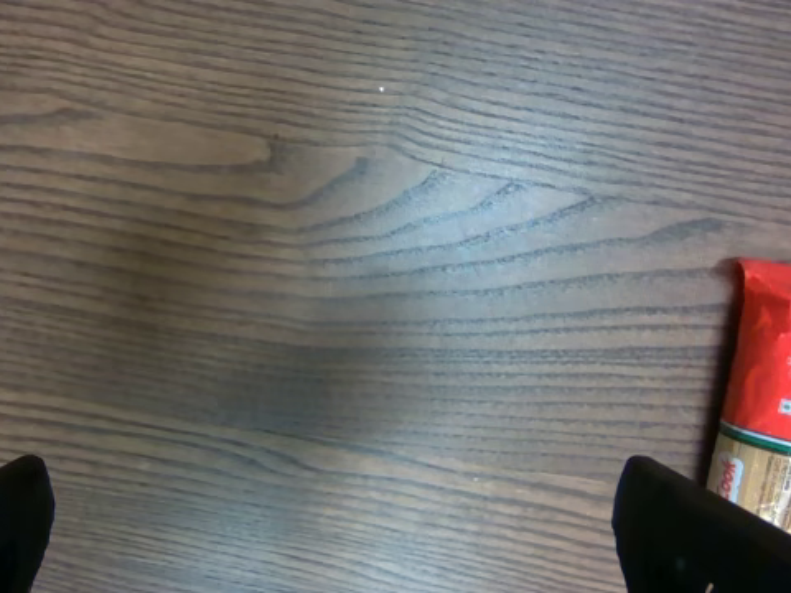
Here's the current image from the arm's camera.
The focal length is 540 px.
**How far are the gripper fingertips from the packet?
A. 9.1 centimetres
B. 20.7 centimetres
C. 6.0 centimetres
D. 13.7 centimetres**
B. 20.7 centimetres

